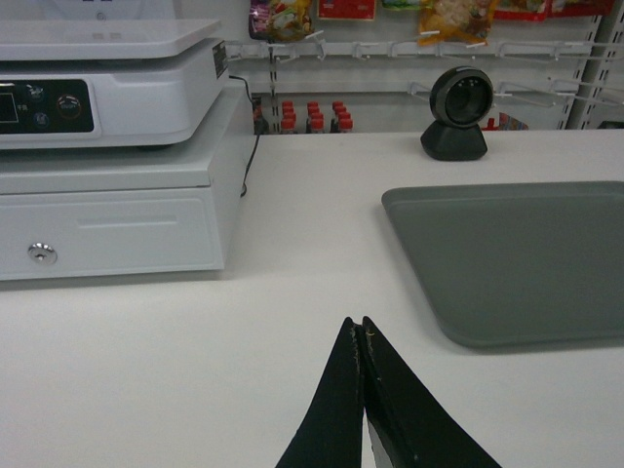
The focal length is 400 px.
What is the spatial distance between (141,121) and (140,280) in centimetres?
15.0

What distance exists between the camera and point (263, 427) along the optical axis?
0.241 metres

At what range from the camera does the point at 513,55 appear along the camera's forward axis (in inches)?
43.70

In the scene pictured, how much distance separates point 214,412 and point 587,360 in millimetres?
266

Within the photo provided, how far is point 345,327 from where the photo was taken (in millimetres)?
93

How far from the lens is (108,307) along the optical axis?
33.5 cm

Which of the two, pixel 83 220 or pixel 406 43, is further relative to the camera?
pixel 406 43

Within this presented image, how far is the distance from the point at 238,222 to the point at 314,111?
668mm

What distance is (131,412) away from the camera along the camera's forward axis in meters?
0.250

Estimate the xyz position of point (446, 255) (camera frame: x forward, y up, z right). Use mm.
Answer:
(394, -14, 128)

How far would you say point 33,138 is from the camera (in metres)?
0.284

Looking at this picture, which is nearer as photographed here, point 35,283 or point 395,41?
point 35,283

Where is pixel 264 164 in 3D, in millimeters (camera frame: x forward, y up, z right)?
(624, 123, -85)

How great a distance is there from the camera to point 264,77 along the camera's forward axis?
1140 millimetres

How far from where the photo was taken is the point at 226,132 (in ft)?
1.329

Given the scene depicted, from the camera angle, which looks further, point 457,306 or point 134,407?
point 457,306

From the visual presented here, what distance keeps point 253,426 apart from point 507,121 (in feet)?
3.326
